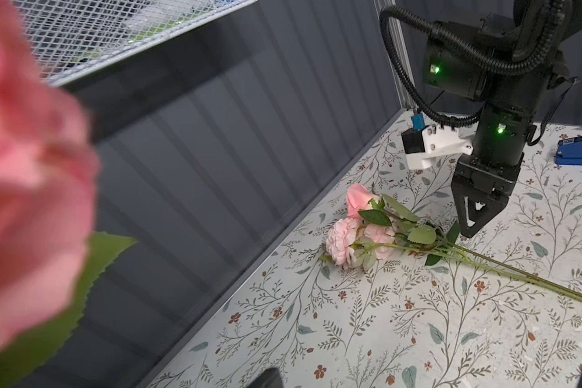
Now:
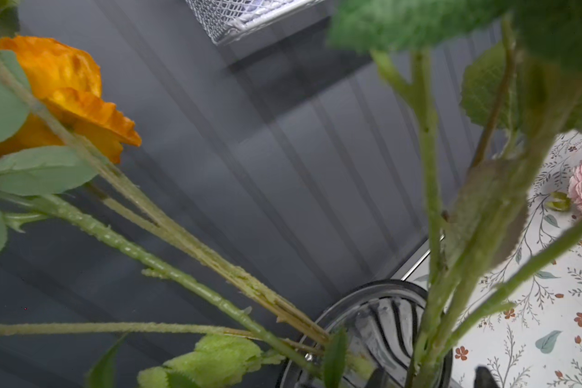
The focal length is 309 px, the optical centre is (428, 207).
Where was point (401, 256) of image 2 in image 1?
[186, 322]
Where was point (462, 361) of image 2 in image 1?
out of view
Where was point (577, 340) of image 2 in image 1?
out of view
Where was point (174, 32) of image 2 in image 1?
out of view
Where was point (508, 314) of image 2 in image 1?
hidden
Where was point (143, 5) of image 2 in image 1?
out of view
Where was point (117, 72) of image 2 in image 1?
out of view
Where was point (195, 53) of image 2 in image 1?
out of view
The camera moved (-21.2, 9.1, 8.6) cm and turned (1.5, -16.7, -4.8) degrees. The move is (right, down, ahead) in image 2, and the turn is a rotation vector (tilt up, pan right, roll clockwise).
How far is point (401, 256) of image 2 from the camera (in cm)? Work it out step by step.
In image 1: (186, 322)
Lens distortion: small, but non-square pixels can throw off triangulation
Depth by eye ≈ 52.8 cm
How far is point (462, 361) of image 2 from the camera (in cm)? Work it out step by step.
In image 1: out of view, so can't triangulate
Depth by eye ≈ 35.9 cm
